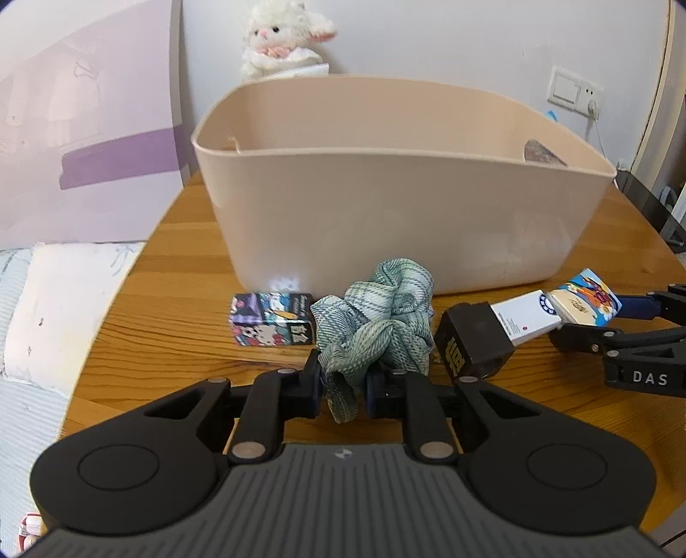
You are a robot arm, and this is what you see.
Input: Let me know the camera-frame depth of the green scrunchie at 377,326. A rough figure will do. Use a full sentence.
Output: The depth of the green scrunchie at 377,326 is 5 inches.
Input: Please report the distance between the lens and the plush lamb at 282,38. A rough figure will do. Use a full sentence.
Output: The depth of the plush lamb at 282,38 is 16 inches.
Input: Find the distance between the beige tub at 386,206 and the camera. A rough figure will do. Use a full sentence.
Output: Measured from the camera, the beige tub at 386,206 is 6 inches away.
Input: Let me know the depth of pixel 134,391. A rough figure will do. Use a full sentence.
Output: The depth of pixel 134,391 is 7 inches.
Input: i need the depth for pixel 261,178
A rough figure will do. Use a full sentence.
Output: The z-distance from the camera to pixel 261,178 is 5 inches.
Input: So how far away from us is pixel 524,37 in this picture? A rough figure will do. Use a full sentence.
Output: Pixel 524,37 lies at roughly 17 inches from the camera.
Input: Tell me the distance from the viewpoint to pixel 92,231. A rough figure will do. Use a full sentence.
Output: From the viewpoint of this photo, pixel 92,231 is 24 inches away.
